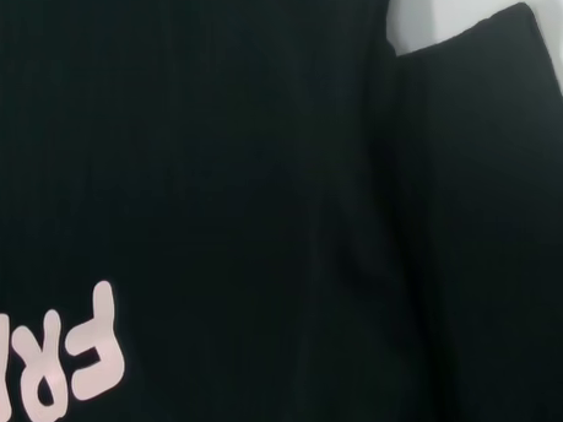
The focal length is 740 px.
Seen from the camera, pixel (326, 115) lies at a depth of 262 millimetres.
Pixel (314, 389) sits 252 millimetres from the camera.
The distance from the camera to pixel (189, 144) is 314 millimetres.
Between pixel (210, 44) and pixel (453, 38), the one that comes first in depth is pixel (453, 38).
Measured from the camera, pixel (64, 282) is 351 millimetres away.
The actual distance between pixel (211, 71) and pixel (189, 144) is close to 32 millimetres.
